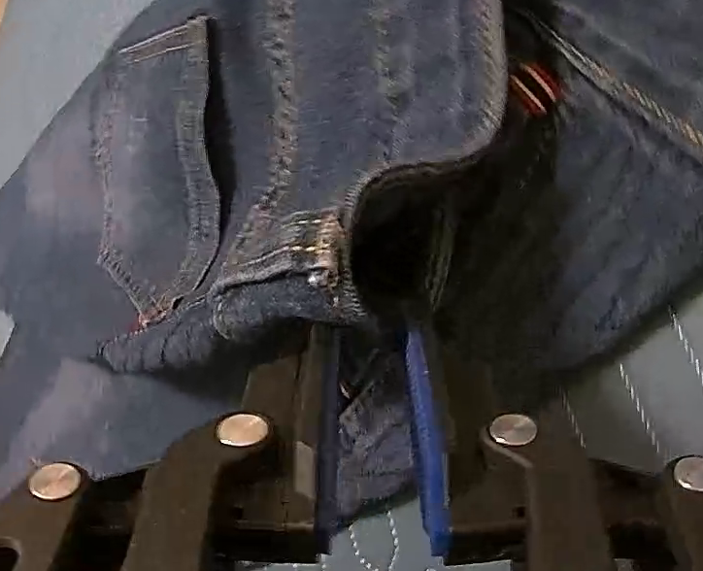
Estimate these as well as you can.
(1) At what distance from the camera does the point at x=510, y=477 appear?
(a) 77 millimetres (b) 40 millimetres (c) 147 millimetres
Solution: a
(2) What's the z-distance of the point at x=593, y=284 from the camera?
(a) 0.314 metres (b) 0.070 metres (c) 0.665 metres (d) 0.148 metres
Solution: d
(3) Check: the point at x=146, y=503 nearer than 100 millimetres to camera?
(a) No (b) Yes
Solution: b
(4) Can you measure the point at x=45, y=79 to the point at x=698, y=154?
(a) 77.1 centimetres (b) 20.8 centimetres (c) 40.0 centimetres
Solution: a
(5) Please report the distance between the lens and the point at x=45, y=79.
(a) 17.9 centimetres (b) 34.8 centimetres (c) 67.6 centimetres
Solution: c
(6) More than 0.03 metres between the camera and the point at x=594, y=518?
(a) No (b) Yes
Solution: b
